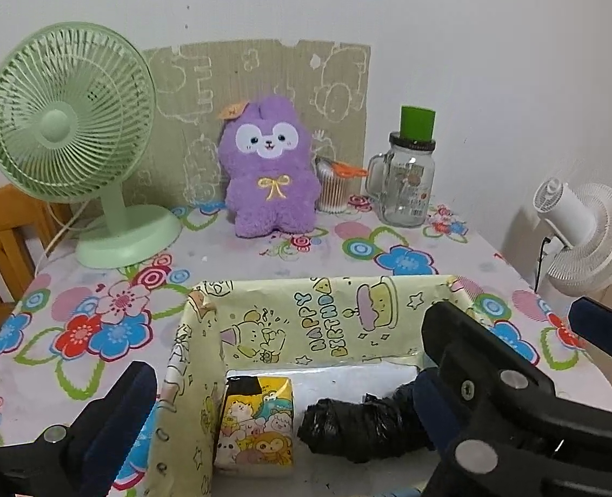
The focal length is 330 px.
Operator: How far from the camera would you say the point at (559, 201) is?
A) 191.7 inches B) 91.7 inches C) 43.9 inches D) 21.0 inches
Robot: D)
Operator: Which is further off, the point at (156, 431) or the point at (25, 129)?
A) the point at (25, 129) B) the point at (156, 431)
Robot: A)
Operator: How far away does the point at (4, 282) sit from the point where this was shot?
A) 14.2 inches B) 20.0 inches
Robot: B)
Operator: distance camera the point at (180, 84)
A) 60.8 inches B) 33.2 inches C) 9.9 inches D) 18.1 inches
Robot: D)
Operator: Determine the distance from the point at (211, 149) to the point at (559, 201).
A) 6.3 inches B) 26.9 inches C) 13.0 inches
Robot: B)
